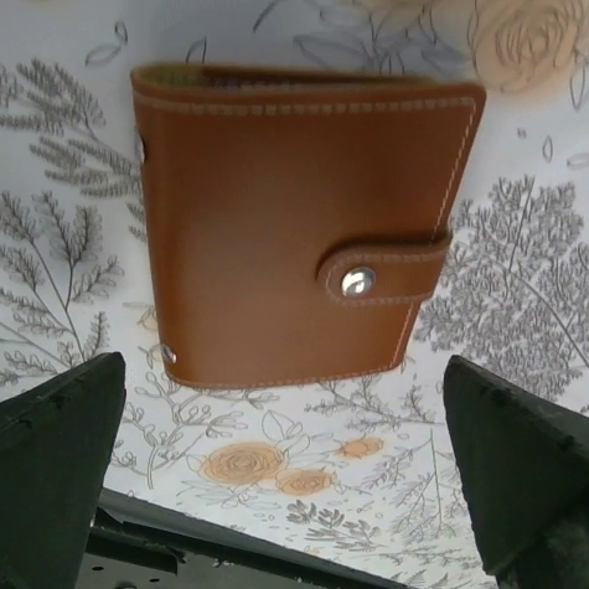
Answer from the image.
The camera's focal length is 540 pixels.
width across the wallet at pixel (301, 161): 8.0 centimeters.
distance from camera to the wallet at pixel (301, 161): 12.2 centimeters.
